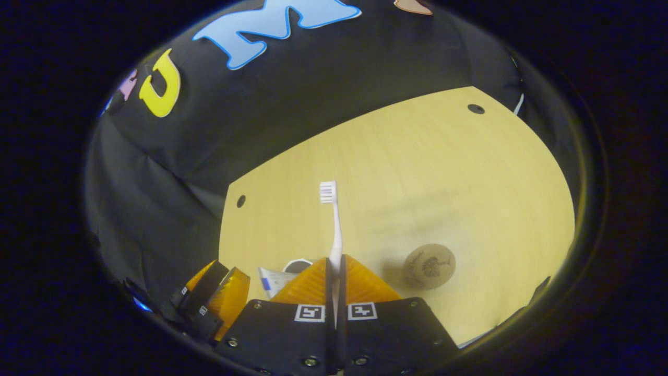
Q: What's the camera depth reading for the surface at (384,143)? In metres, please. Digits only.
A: 0.397
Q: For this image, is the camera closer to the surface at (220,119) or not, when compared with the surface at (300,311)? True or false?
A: False
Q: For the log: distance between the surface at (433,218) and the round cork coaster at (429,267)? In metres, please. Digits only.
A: 0.098
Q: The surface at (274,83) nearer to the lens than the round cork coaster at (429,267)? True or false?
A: False
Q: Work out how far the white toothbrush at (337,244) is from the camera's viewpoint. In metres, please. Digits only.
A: 0.154
